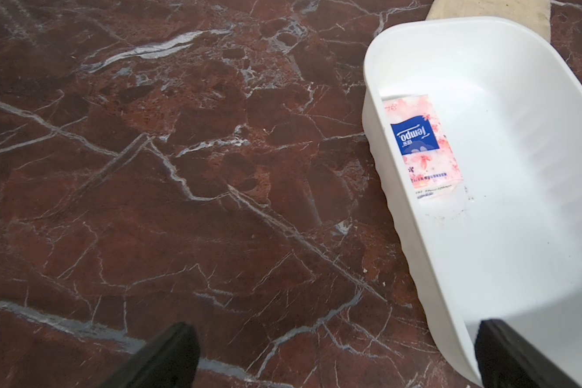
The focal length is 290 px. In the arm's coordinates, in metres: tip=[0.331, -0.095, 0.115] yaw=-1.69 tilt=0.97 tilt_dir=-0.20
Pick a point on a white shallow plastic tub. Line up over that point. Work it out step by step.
White shallow plastic tub: pixel (440, 26)
Where the gripper would land: (315, 336)
Error right in the picture: about 0.088 m
Error up in the picture: about 0.203 m
Picture right, in the arm's axes = (cos(yaw), sin(yaw)) = (cos(-1.69), sin(-1.69)) = (-0.119, -0.993)
Picture up, in the arm's axes = (-sin(yaw), cos(yaw)) = (0.993, -0.119)
Move = error right * picture right + error up * picture up = 0.088 * (-0.119, -0.993) + 0.203 * (0.993, -0.119) = (0.191, -0.112) m
New position = tip + move = (0.331, -0.095) + (0.191, -0.112) = (0.522, -0.207) m
Length of the move = sqrt(0.191^2 + (-0.112)^2) = 0.221 m
Lined up to begin with (within 0.02 m)? 0.221 >= 0.02, so no
